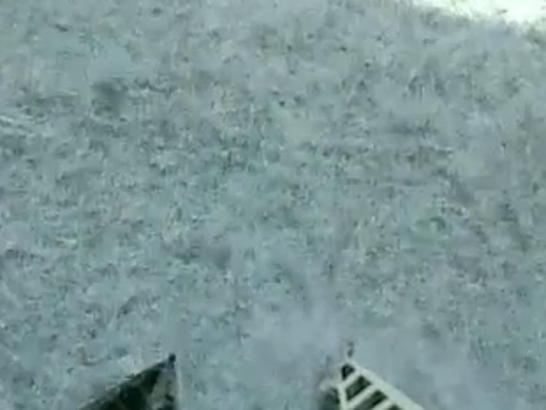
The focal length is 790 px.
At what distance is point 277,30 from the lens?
8.51 inches

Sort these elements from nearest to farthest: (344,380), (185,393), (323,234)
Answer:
(344,380), (185,393), (323,234)

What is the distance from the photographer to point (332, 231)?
0.614 ft

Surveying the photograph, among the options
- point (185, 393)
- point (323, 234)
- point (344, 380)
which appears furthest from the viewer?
point (323, 234)

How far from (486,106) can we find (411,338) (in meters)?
0.067

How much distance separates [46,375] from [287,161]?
7.7cm

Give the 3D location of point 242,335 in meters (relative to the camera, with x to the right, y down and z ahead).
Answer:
(-0.007, 0.029, 0.173)

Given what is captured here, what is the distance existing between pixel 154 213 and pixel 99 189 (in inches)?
0.59

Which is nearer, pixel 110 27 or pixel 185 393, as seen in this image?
pixel 185 393

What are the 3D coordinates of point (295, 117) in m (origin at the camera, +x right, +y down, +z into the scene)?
(0.005, -0.022, 0.203)

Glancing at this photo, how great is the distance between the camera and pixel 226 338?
0.566 ft

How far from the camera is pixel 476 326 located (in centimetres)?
17.7

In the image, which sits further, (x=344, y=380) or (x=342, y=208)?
(x=342, y=208)

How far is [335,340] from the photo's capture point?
17.4 centimetres

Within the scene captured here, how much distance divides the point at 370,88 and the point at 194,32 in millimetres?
49

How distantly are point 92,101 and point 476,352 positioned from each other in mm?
111

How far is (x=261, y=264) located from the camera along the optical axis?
0.182 m

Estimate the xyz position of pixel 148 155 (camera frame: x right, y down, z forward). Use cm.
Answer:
(-3.0, -1.2, 19.5)

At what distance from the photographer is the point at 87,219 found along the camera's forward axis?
0.185 metres

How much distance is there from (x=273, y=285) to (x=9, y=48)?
3.77 inches

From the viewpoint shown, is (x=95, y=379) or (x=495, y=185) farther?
(x=495, y=185)

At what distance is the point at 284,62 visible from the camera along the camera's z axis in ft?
0.693

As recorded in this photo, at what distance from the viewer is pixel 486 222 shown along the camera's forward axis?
7.52 inches
